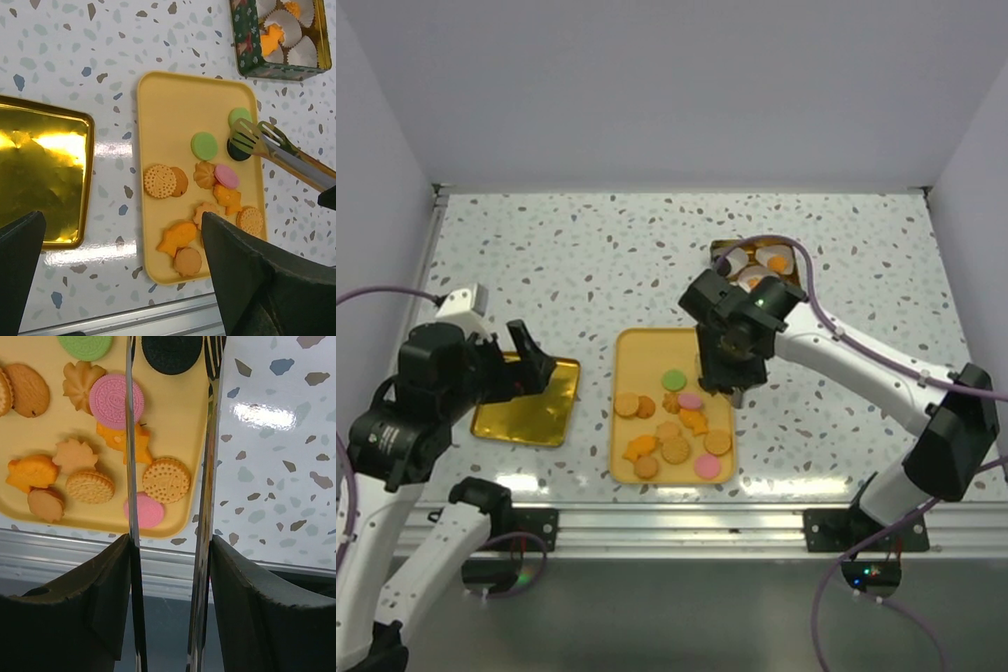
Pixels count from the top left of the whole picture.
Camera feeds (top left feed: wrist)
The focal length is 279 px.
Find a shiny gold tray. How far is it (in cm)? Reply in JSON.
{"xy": [11, 175], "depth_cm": 33.2}
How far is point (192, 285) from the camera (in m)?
0.410
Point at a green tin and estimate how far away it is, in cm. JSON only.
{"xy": [275, 68], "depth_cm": 45.3}
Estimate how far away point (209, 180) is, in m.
0.421
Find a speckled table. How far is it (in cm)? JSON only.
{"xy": [47, 53], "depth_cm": 36.2}
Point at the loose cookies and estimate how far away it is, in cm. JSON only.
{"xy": [205, 175], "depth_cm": 42.0}
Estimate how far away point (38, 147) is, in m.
0.346
